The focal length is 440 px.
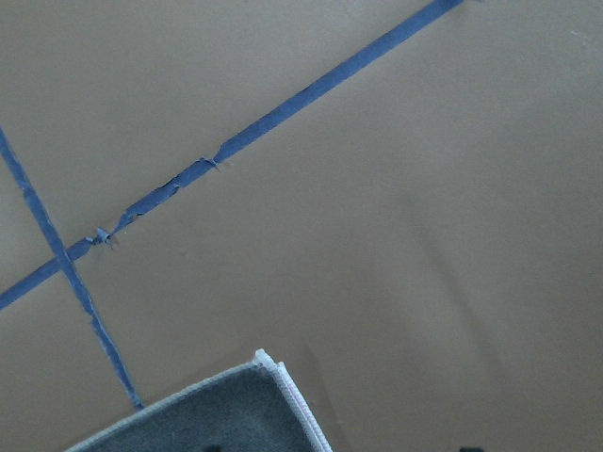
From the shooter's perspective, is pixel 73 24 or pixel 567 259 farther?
pixel 73 24

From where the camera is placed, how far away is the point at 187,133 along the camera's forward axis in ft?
0.949

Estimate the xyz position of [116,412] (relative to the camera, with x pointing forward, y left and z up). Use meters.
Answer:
(0.300, 0.129, -0.130)

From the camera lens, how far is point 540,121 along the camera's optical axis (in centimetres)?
24.8

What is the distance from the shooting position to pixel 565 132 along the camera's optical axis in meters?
0.245

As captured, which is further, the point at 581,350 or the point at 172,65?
the point at 172,65

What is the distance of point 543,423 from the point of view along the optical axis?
248 millimetres

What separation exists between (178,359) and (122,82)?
7.56 inches

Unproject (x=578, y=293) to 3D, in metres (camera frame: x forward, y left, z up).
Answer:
(0.245, -0.155, -0.039)

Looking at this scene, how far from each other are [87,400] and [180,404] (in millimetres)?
72

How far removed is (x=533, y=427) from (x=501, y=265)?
95 mm

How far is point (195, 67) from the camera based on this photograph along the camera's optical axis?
0.945 ft

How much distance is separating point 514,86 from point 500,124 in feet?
0.076

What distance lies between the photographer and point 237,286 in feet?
0.929

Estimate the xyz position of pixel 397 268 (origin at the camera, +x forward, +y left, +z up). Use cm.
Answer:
(26.4, -5.7, -2.7)

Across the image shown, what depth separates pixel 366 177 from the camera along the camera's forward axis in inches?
10.52

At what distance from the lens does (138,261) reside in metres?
0.297

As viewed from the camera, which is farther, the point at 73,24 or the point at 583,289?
the point at 73,24

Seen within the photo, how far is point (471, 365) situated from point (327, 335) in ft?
0.284

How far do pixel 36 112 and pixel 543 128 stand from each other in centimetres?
33.5

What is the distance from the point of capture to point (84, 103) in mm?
304
